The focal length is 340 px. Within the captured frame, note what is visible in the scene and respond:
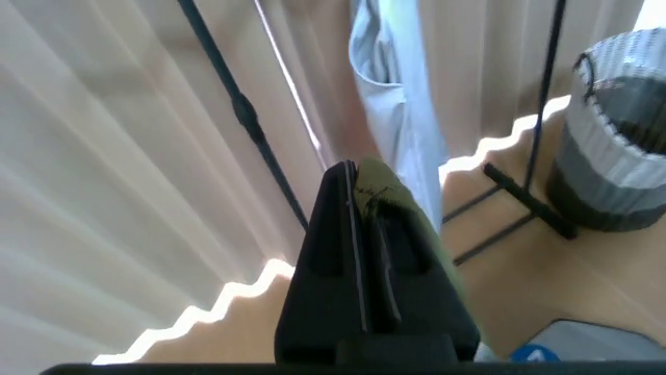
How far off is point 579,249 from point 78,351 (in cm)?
164.6

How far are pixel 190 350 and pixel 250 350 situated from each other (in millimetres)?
232

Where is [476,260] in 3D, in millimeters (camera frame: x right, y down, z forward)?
(503, 249, 1164)

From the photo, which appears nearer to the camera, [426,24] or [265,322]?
[426,24]

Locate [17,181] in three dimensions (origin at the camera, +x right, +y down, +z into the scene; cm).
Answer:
(-62.4, -1.2, 68.2)

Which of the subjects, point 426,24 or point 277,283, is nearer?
point 426,24

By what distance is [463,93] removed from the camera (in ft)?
3.420

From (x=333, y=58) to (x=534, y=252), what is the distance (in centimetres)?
90.5

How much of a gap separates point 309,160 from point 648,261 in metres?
1.062

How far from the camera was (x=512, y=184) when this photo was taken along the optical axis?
50.05 inches

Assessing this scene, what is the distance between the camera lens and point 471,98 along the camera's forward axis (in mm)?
1074

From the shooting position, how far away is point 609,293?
3.242ft

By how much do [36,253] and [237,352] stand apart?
0.665 meters

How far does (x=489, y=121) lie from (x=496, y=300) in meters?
0.602

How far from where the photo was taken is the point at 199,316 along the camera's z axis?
129.1 centimetres

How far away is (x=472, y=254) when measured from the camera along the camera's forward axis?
1.178 meters

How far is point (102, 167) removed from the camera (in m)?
0.740

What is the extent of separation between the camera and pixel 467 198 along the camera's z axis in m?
1.302

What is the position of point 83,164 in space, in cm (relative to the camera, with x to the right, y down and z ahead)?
(-51.7, -5.0, 71.9)

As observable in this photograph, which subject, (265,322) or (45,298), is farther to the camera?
(265,322)

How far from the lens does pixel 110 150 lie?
72.7 centimetres
